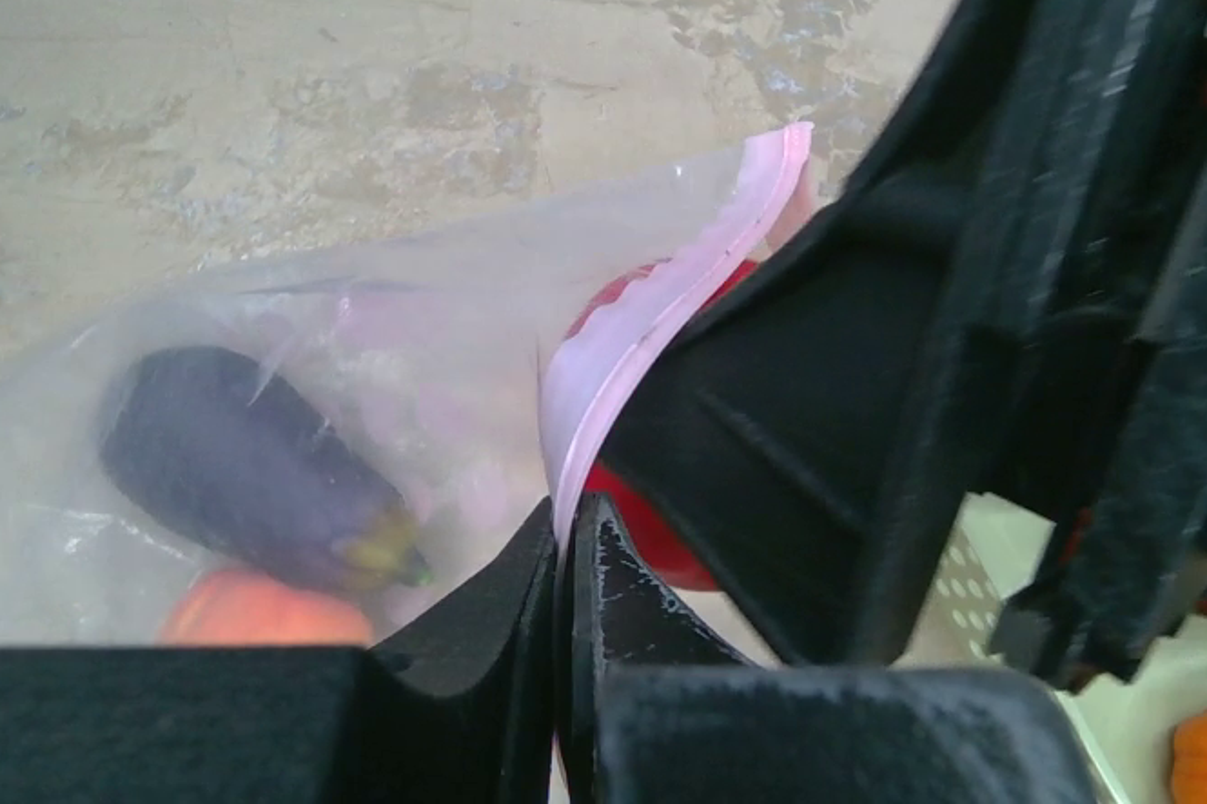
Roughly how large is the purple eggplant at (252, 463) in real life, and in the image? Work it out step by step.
Real size ≈ 12.6 cm
Opposite edges: (122, 405), (413, 536)
Size in pixels = √((413 − 122)² + (536 − 405)²) = 319 px
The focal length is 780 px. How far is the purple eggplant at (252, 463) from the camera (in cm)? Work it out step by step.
Depth = focal length × real size / size in pixels = 780 × 12.6 / 319 = 30.8 cm
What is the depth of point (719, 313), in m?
0.127
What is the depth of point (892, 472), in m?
0.091
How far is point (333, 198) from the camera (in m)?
0.403
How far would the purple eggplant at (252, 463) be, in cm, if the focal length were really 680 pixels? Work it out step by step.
Depth = focal length × real size / size in pixels = 680 × 12.6 / 319 = 26.9 cm
